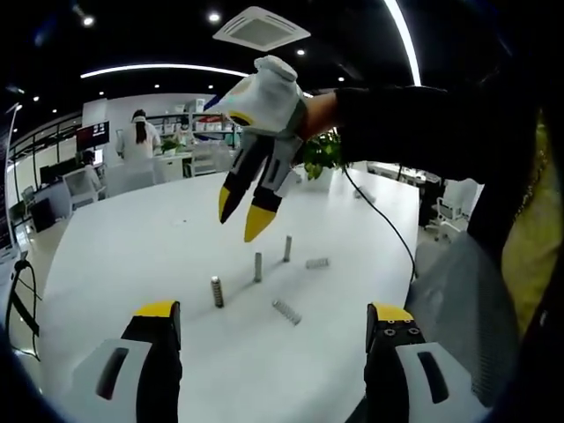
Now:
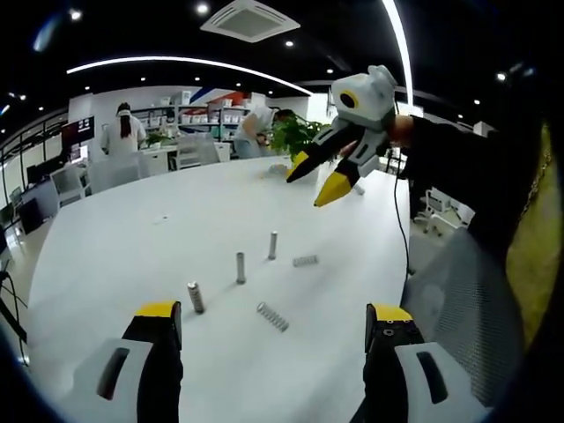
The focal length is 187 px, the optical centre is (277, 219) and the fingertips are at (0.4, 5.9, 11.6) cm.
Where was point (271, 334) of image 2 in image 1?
[284, 328]
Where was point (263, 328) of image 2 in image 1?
[277, 322]
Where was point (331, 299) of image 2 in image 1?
[341, 298]
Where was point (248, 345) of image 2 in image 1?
[263, 336]
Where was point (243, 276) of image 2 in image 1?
[260, 275]
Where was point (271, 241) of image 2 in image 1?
[286, 244]
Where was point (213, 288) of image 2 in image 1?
[232, 285]
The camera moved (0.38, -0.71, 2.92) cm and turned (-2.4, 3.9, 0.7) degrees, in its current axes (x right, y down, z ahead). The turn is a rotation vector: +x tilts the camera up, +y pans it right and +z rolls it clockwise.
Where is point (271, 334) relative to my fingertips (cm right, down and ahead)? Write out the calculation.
Same point in image 1: (284, 328)
Lens distortion: too large to triangulate
Estimated depth ≈ 21.5 cm
Right of the camera ≈ -0.9 cm
Down from the camera ≈ 15.2 cm
From the fingertips = (right, down, depth) − fingertips = (-0.9, 15.2, 21.5) − (0.4, 5.9, 11.6) = (-1.3, 9.3, 9.9) cm
Would the fingertips close on that exact spot? no
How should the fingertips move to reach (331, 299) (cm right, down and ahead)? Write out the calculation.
Same point in image 1: (341, 298)
Lens distortion: too large to triangulate
Estimated depth ≈ 27.6 cm
Right of the camera ≈ 8.8 cm
Down from the camera ≈ 12.9 cm
From the fingertips = (right, down, depth) − fingertips = (8.8, 12.9, 27.6) − (0.4, 5.9, 11.6) = (8.4, 7.0, 16.0) cm
Would the fingertips close on that exact spot? no
